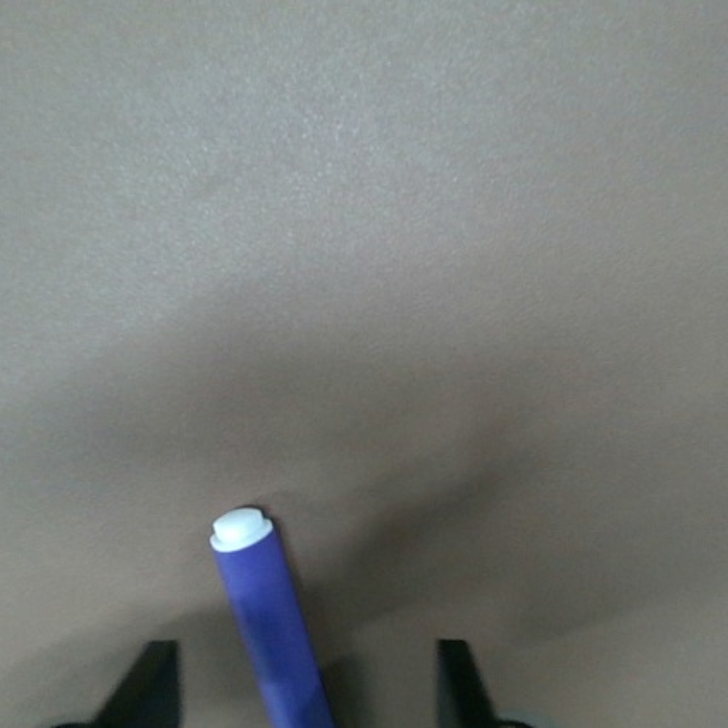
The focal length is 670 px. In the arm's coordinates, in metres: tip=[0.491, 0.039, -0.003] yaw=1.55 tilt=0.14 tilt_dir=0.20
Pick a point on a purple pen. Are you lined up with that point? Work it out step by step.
Purple pen: at (283, 663)
Spot straight below the gripper: (305, 672)
Gap right in the image ~ -0.005 m
Gap up in the image ~ 0.007 m
Image right, in the arm's axes = (cos(yaw), sin(yaw)) = (cos(1.55), sin(1.55)) = (0.021, 1.000)
Image up, in the arm's axes = (-sin(yaw), cos(yaw)) = (-1.000, 0.021)
Move = gap right * image right + gap up * image up = -0.005 * (0.021, 1.000) + 0.007 * (-1.000, 0.021) = (-0.007, -0.005) m
New position = tip + move = (0.491, 0.039) + (-0.007, -0.005) = (0.484, 0.034) m
Length of the move = sqrt((-0.007)**2 + (-0.005)**2) = 0.009 m
Lined up (within 0.02 m)? 0.009 < 0.02, so yes
